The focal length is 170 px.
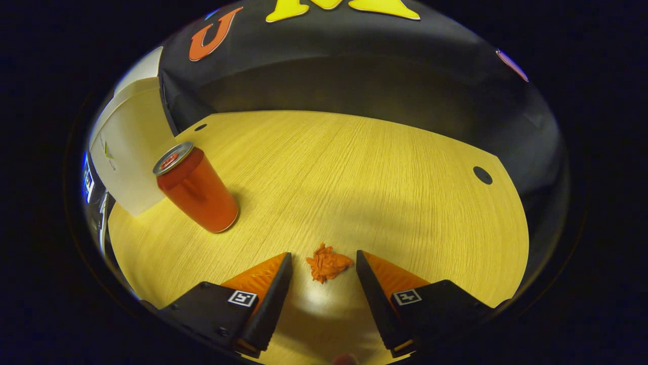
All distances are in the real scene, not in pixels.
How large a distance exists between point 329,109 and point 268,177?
29.7cm

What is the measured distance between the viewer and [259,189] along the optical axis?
21.6cm

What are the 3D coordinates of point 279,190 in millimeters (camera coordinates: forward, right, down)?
(213, -62, 5)

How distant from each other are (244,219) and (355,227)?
13.7 centimetres

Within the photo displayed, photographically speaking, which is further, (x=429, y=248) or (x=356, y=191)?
(x=356, y=191)

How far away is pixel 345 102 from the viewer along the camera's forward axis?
1.184 ft

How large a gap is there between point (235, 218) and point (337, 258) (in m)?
0.13

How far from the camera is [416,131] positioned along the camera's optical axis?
332 mm

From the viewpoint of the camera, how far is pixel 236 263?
140mm

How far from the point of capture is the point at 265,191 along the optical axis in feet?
0.70

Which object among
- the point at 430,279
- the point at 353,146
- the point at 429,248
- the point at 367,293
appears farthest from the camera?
the point at 353,146

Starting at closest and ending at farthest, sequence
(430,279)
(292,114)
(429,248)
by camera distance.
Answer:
(430,279) < (429,248) < (292,114)

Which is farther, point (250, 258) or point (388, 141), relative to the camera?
point (388, 141)

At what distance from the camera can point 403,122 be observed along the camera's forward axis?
13.96 inches

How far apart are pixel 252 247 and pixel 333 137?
0.26 metres

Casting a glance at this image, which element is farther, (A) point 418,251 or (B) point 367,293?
(A) point 418,251

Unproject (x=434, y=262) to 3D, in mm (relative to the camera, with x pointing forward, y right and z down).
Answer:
(130, 123, 95)

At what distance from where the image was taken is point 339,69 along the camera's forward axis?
0.27m

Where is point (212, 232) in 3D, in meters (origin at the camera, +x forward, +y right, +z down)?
(0.165, -0.147, 0.067)

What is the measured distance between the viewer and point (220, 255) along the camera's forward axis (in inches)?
5.71

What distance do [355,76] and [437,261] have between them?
1.370 feet

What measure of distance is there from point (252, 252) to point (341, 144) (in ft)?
0.80

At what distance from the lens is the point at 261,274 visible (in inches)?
3.96
